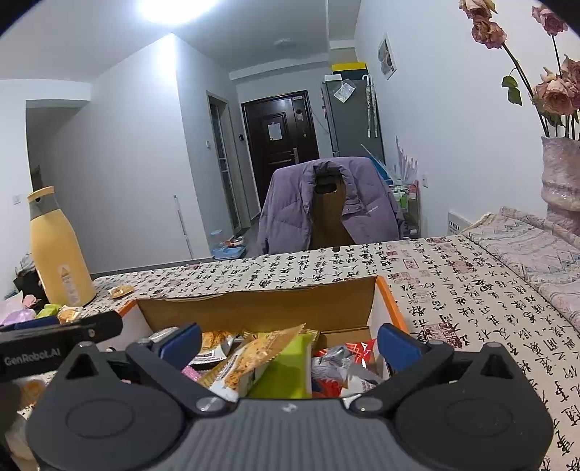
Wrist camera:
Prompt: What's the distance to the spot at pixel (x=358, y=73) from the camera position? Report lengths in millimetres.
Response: 2354 millimetres

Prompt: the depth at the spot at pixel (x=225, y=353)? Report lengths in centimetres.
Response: 28.2 centimetres

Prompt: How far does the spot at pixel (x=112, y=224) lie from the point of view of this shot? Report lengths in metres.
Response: 2.736 metres

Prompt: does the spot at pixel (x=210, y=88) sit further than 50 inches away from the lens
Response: yes

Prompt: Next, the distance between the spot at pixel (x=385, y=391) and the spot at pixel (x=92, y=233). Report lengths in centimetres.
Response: 380.7 centimetres

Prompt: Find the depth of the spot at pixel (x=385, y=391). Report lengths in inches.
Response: 2.4 inches

